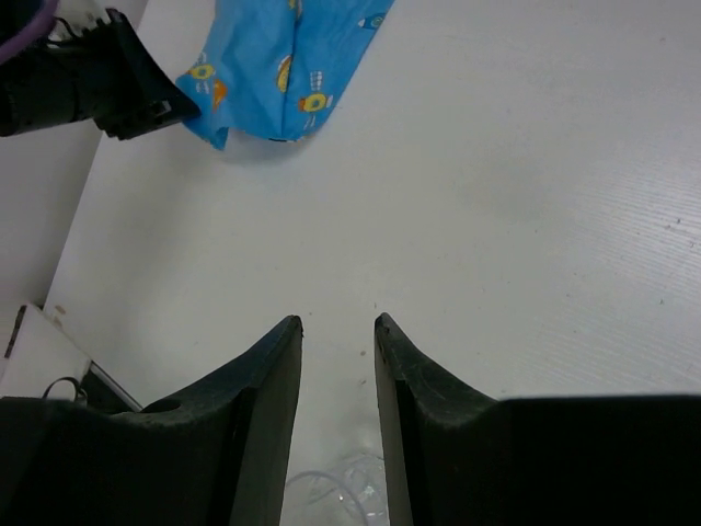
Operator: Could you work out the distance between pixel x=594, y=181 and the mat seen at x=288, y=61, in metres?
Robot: 0.314 meters.
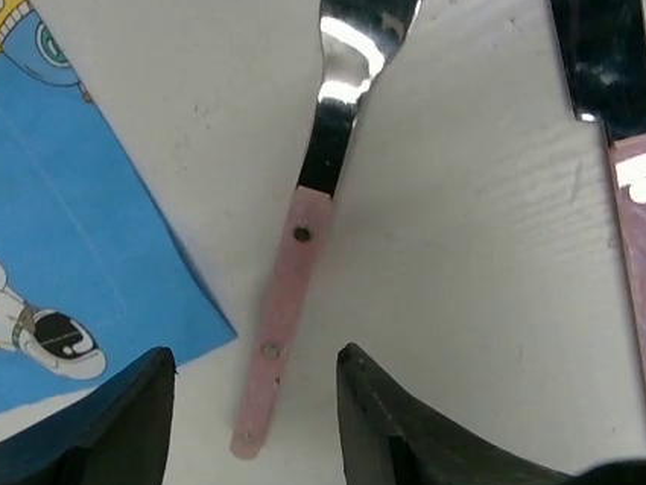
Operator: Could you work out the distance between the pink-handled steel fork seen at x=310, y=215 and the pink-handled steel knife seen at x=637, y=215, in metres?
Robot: 0.088 meters.
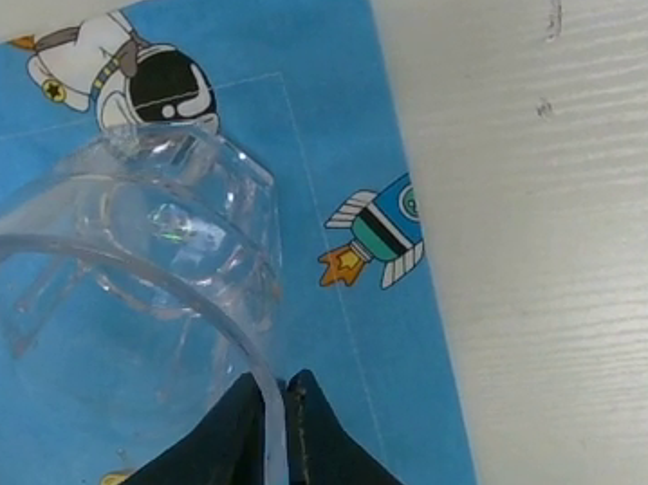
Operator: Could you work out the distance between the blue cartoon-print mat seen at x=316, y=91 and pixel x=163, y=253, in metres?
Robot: 0.061 meters.
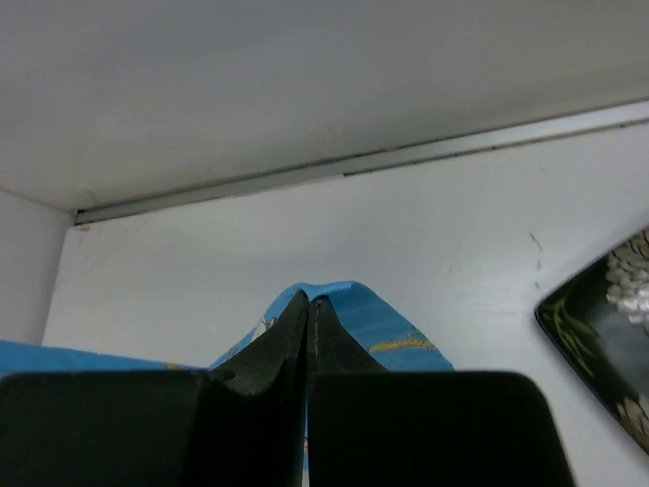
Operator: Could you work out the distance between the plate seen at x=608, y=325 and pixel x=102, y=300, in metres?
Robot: 0.740 meters.
